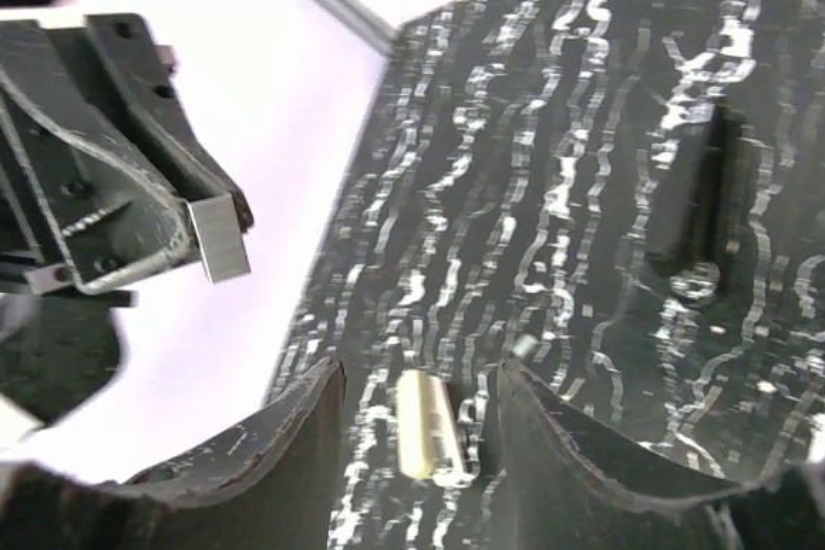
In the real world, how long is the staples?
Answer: A ruler laid along the staples would read about 9.8 centimetres.
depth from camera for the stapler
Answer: In this image, the depth of the stapler is roughly 19.0 centimetres.
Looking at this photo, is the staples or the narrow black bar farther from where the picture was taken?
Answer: In this photo, of the staples and the narrow black bar, the more distant one is the staples.
